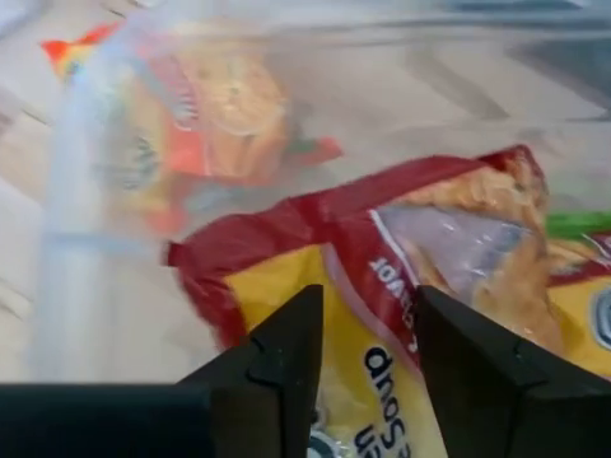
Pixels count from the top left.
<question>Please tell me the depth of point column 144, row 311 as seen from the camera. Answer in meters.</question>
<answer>Around 0.227 m.</answer>
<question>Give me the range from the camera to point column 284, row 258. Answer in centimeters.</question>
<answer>About 11.1 cm.</answer>
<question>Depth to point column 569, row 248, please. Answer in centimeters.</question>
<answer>I'd say 17.0 cm.</answer>
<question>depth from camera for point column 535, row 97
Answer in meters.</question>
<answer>Its depth is about 0.230 m.</answer>
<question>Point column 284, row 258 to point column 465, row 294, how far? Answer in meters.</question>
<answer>Best guess: 0.050 m.</answer>
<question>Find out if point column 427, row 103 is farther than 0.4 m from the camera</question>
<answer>No.</answer>
